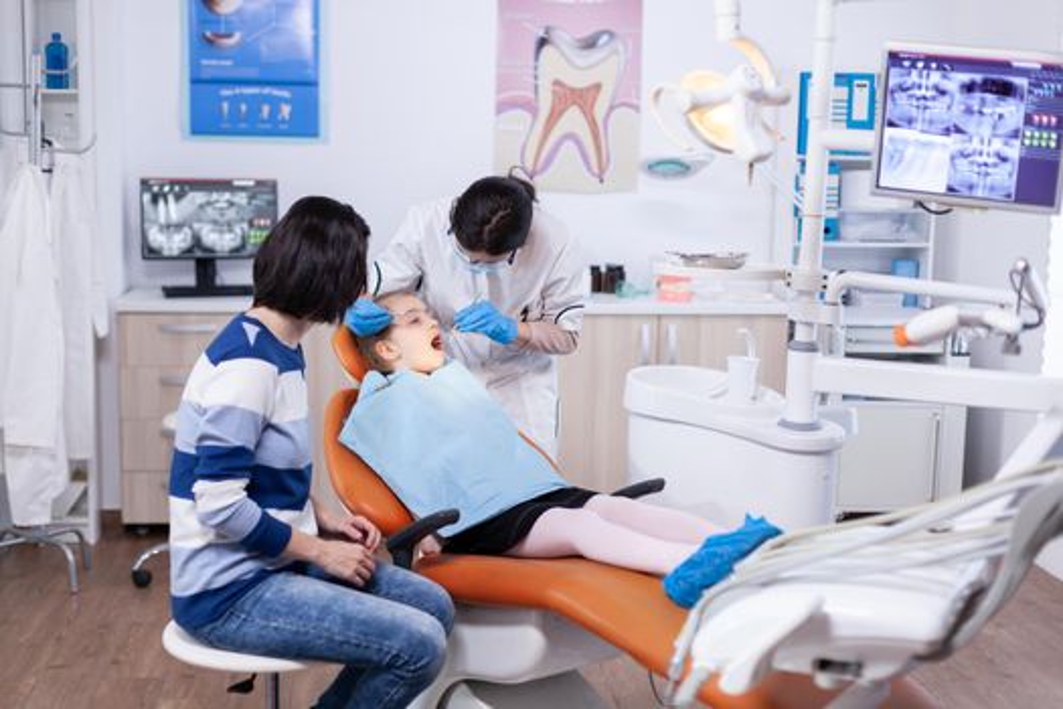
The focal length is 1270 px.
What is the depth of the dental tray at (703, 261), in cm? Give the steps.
Opposite edges: (671, 256), (747, 257)
Real size ≈ 14.7 cm
Apparent size = √((747 - 671)² + (257 - 256)²) = 76 px
Distance from the camera = focal length × real size / apparent size = 1270 × 14.7 / 76 = 245.6 cm
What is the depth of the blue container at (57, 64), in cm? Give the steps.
Opposite edges: (57, 31), (57, 89)
Real size ≈ 17.0 cm
Apparent size = 89 - 31 = 58 px
Distance from the camera = focal length × real size / apparent size = 1270 × 17.0 / 58 = 372.2 cm
